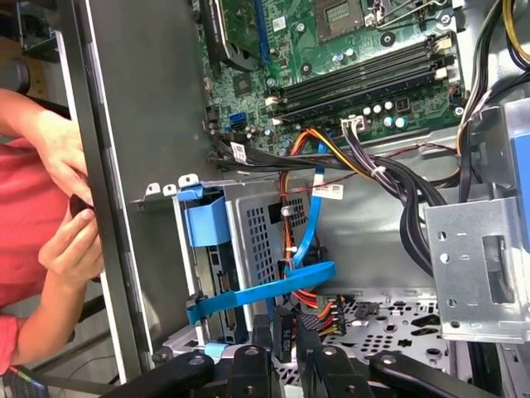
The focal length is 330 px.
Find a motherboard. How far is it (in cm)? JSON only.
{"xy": [290, 66], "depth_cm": 32.3}
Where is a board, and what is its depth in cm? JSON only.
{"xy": [296, 45], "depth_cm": 31.7}
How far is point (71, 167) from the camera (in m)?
0.457
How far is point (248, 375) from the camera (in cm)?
9.6
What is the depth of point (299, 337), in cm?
13.7
